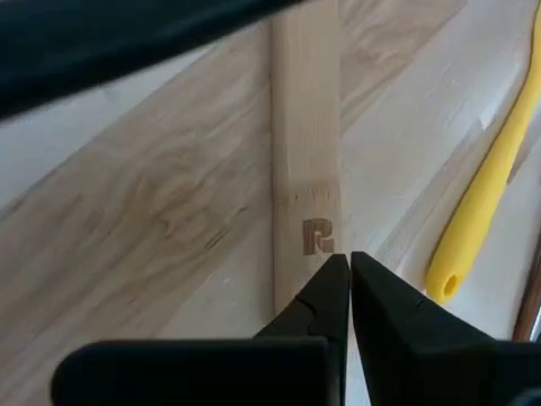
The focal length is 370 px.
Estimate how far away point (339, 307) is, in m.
0.071
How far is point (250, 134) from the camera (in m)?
0.109
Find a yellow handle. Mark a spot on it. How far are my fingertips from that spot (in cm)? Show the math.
Where the fingertips would meet: at (352, 270), depth ≈ 11.0 cm
Yellow handle: at (467, 230), depth ≈ 15.8 cm
Forward = object depth - fingertip depth = 15.8 - 11.0 = 4.8 cm
Right of the fingertips ≈ 5.5 cm
Down from the fingertips ≈ -0.9 cm
Distance = √(forward² + right² + down²) = √(4.8² + 5.5² + (-0.9)²) = 7.4 cm
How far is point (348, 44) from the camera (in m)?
0.126
